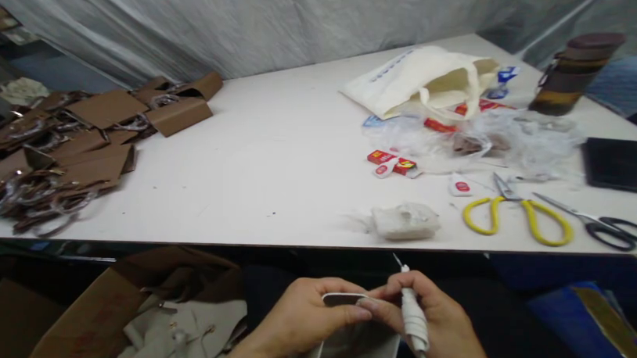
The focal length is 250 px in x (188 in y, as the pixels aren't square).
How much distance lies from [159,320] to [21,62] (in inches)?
78.74

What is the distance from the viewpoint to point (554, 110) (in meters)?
0.66

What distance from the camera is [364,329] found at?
1.262 ft

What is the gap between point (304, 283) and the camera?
31.5 centimetres

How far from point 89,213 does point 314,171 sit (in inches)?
26.38

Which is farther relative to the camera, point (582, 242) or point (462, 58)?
point (462, 58)

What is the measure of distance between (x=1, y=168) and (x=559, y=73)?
5.130 ft

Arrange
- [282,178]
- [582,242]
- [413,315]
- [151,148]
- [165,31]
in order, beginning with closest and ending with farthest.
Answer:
[413,315]
[582,242]
[282,178]
[151,148]
[165,31]

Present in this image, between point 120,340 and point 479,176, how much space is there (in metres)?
1.16

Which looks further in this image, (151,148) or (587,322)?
(151,148)

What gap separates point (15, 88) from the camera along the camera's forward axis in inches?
50.38

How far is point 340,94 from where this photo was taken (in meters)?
0.92

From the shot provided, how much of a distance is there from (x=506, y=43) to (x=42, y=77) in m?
2.51

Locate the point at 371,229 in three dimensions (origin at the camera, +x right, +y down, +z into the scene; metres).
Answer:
(0.092, 0.119, 0.476)

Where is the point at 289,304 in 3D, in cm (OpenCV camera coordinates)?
(-3.5, 18.8, 29.9)

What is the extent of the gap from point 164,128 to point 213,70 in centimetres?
66.5

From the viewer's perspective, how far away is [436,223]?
42.5 cm

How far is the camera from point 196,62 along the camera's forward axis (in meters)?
1.27

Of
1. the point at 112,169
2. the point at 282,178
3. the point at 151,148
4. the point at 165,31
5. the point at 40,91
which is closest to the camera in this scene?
the point at 282,178

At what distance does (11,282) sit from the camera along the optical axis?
99.6 centimetres

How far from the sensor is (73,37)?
3.586 feet

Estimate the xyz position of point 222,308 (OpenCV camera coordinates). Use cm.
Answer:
(-30.1, 52.6, 78.6)

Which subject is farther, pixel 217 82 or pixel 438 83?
pixel 217 82
